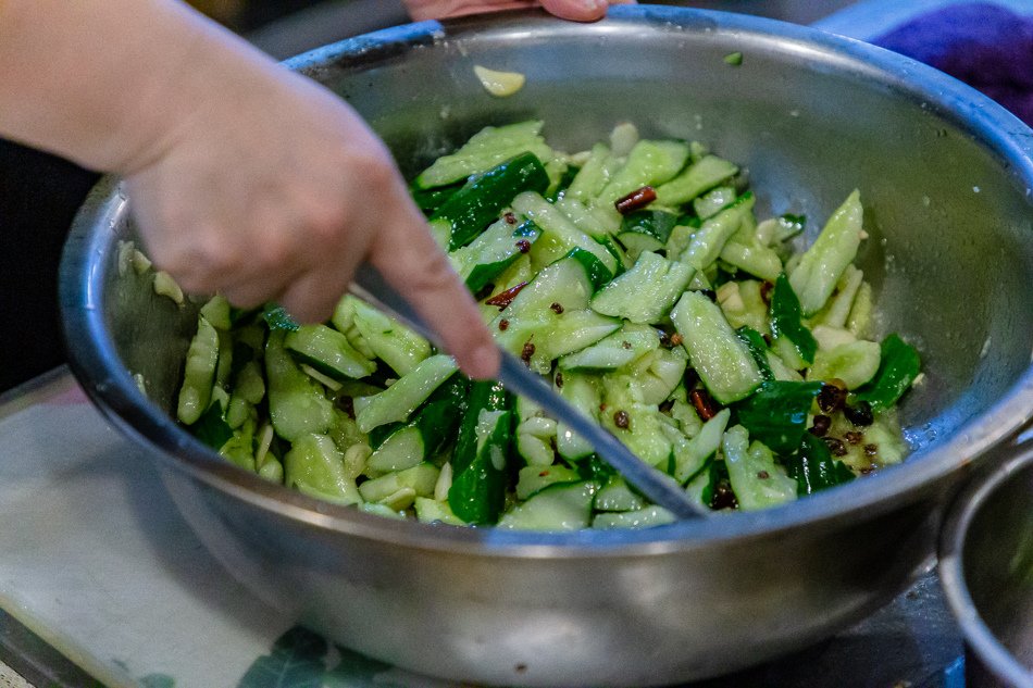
- Estimate depth: the cucumber salad located at column 585, row 323.
A) 15 inches
B) 23 inches
- B
- Estimate depth: the chopped cucumber located at column 486, row 153.
A) 15 inches
B) 26 inches
- B
- Estimate depth: the pale green vegetable piece located at column 829, row 255.
A) 10 inches
B) 16 inches
C) 6 inches
D) 25 inches
- D
- Estimate depth: pixel column 636, row 370.
A) 23 inches
B) 12 inches
C) 46 inches
D) 91 inches
- A
- Estimate depth: pixel column 16, row 299.
A) 93 inches
B) 26 inches
C) 49 inches
D) 13 inches
- B
